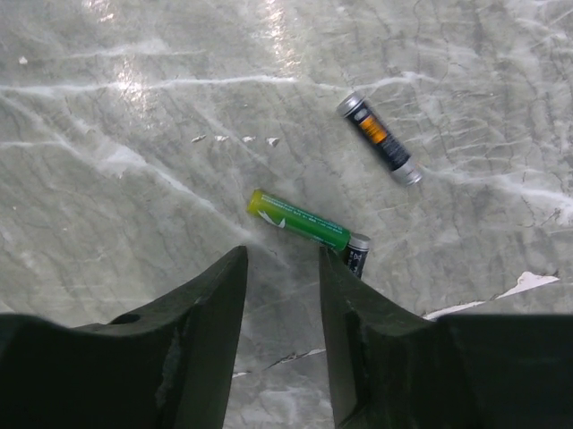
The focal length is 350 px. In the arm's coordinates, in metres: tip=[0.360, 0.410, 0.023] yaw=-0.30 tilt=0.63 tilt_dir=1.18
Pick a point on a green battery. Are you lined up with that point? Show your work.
Green battery: pixel (265, 206)
Spot straight below the gripper: (280, 252)
Error right in the picture ≈ -0.006 m
Error up in the picture ≈ 0.023 m
Picture right, in the arm's axes = (cos(yaw), sin(yaw)) = (cos(-0.30), sin(-0.30)) = (0.955, -0.296)
Picture up, in the arm's axes = (-sin(yaw), cos(yaw)) = (0.296, 0.955)
Move = error right * picture right + error up * picture up = -0.006 * (0.955, -0.296) + 0.023 * (0.296, 0.955) = (0.001, 0.024) m
New position = tip + move = (0.360, 0.410) + (0.001, 0.024) = (0.361, 0.434) m
Length of the move = sqrt(0.001^2 + 0.024^2) = 0.024 m
Lined up (within 0.02 m)? 0.024 >= 0.02, so no
